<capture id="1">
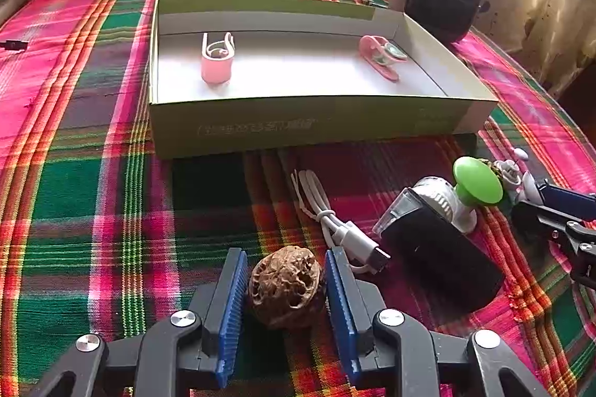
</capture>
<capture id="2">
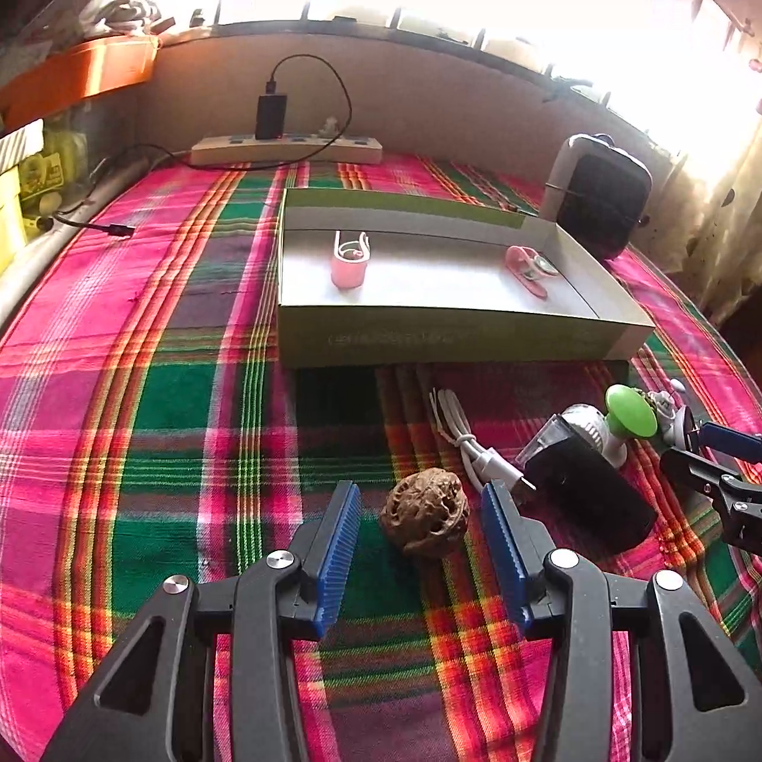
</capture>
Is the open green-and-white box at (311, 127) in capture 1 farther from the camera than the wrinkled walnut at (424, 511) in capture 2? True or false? True
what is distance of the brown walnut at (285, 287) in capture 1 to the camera 10.1 cm
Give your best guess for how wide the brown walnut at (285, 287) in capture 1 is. 2.6 cm
